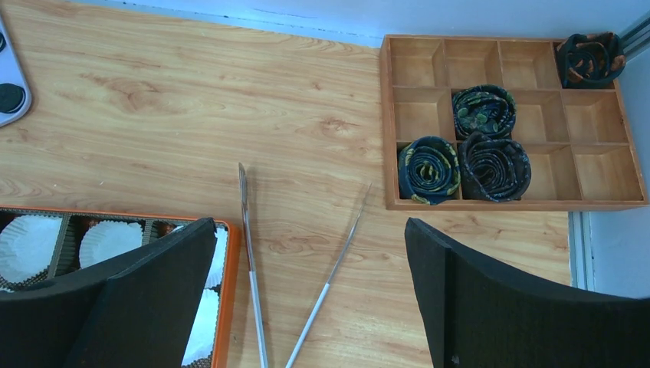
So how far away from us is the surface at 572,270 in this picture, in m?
0.464 metres
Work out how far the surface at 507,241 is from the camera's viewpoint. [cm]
46.7 centimetres
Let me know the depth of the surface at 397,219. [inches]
18.5 inches
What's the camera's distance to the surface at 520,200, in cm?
43.2 centimetres
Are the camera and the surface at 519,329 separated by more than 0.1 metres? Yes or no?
No
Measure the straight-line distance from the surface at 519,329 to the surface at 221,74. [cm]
53.4 centimetres
